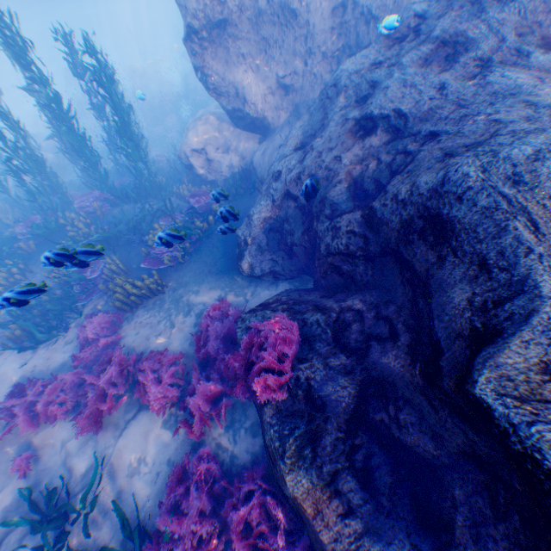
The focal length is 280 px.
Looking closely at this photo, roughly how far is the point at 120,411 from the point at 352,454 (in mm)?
4847

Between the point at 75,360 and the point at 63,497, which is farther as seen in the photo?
the point at 75,360

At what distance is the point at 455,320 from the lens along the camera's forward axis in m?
3.03

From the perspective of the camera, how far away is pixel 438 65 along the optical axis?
5.37 m

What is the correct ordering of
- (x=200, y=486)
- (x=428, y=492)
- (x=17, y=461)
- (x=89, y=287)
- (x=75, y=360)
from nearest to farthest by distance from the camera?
(x=428, y=492) → (x=200, y=486) → (x=17, y=461) → (x=75, y=360) → (x=89, y=287)

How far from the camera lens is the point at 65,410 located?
19.9 feet

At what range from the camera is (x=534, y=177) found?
2.96 m

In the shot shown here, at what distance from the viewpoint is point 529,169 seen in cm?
299

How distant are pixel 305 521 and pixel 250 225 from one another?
6.19 metres

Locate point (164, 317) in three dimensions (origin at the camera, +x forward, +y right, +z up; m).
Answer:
(7.22, -2.90, -1.09)

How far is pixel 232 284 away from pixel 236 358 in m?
3.15

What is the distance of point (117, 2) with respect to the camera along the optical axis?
5409 cm

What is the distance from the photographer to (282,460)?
3.55m

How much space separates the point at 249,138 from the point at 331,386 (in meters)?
9.85

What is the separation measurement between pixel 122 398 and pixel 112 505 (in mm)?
1799

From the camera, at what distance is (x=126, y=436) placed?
18.1 ft

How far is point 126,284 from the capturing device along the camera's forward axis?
7766 mm

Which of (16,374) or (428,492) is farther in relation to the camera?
(16,374)

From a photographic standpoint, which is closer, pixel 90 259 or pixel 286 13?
pixel 90 259

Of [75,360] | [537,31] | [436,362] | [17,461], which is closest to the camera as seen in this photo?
[436,362]

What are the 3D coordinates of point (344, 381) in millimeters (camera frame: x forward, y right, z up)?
(4039, 1016, -1559)

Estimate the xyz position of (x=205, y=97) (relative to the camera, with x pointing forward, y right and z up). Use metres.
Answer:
(23.45, -5.97, 15.13)

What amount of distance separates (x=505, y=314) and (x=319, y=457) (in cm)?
274
